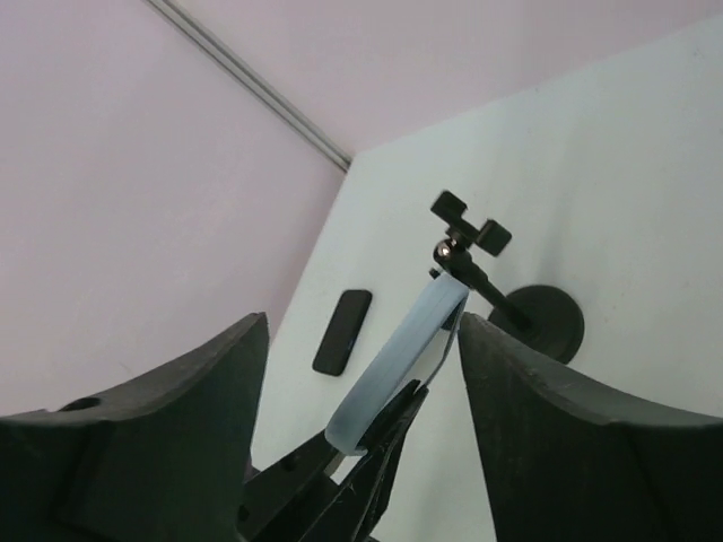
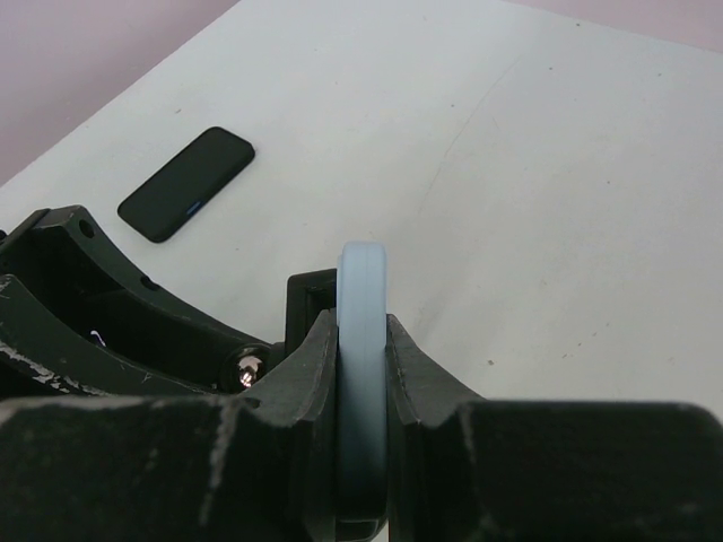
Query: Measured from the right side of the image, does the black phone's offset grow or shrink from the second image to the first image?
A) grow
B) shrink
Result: B)
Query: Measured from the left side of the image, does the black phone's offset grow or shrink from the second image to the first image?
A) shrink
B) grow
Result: B)
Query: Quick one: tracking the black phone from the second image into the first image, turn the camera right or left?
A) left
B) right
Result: B)
